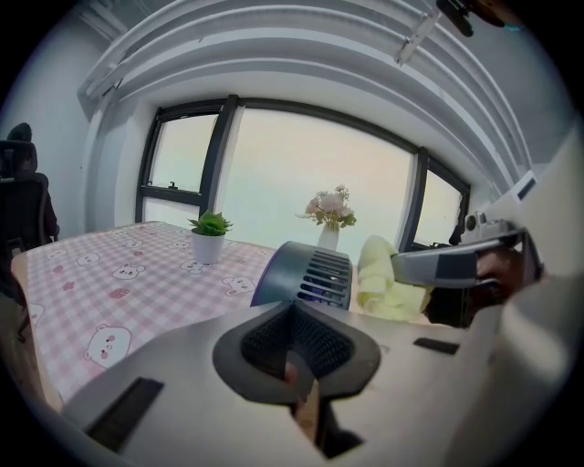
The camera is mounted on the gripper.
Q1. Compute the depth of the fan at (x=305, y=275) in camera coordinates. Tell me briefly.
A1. Somewhere near 13.1 cm.

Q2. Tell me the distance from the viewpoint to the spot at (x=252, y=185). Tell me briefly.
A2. I'd estimate 101.2 cm.

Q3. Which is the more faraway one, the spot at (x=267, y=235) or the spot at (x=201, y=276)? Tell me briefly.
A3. The spot at (x=267, y=235) is the more distant one.

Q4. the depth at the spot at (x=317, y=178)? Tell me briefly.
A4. Somewhere near 98.6 cm.

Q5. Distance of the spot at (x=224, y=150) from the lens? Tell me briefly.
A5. Depth: 93.9 cm.

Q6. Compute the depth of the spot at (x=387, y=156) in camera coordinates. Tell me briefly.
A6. 93.0 cm, roughly.

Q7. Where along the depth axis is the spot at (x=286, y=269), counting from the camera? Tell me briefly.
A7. It's about 12.8 cm away.

